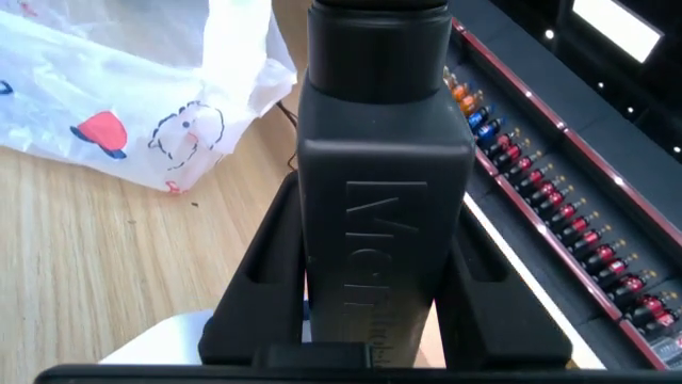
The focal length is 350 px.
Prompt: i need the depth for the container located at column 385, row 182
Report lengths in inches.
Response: Around 2.6 in

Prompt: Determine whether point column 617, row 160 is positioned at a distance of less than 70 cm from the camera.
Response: No

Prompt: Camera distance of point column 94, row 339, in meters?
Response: Around 0.169 m

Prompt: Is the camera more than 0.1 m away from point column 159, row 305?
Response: Yes

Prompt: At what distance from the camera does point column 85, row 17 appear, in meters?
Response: Around 0.323 m

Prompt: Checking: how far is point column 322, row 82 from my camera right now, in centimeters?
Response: Around 7.4 cm

